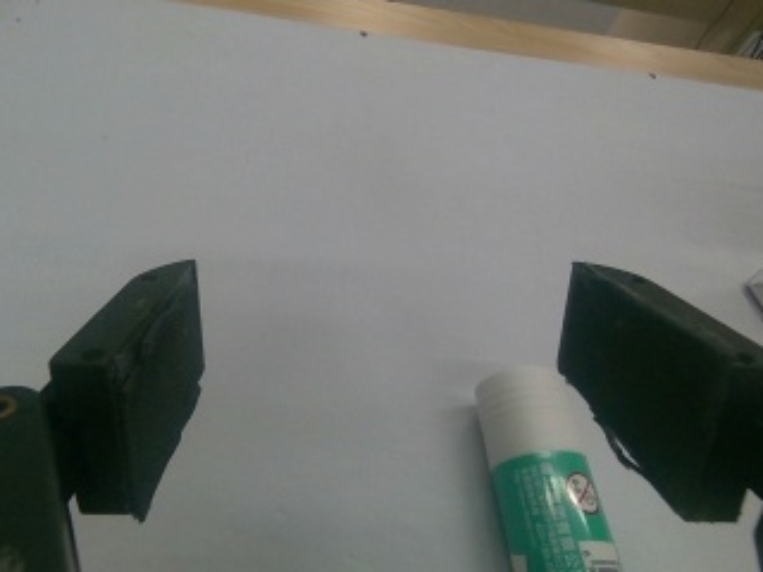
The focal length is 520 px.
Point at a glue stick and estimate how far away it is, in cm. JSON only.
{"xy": [559, 539], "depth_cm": 12.5}
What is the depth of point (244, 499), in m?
0.140
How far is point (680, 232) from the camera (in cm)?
24.7
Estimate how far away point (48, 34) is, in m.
0.262
